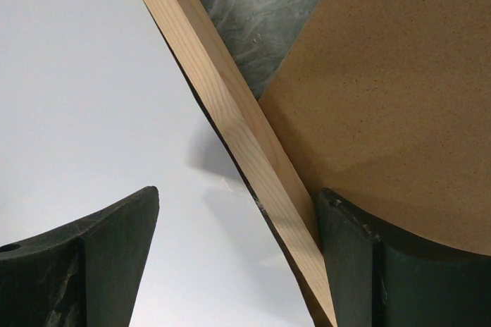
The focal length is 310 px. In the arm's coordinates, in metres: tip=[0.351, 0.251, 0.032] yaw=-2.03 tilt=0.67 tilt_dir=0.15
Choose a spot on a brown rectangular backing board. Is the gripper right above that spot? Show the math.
Brown rectangular backing board: at (399, 103)
Going straight down, the gripper lands at: (253, 179)
Offset right in the picture ~ 0.065 m
Offset up in the picture ~ 0.046 m
Picture right, in the arm's axes = (cos(yaw), sin(yaw)) = (cos(-2.03), sin(-2.03)) = (-0.443, -0.896)
Picture up, in the arm's axes = (-sin(yaw), cos(yaw)) = (0.896, -0.443)
Move = offset right * picture right + offset up * picture up = 0.065 * (-0.443, -0.896) + 0.046 * (0.896, -0.443) = (0.012, -0.079) m
Goal = tip + move = (0.351, 0.251) + (0.012, -0.079) = (0.363, 0.172) m
Distance to move = sqrt(0.012**2 + (-0.079)**2) = 0.080 m
Lined up (within 0.02 m)? 0.080 >= 0.02, so no
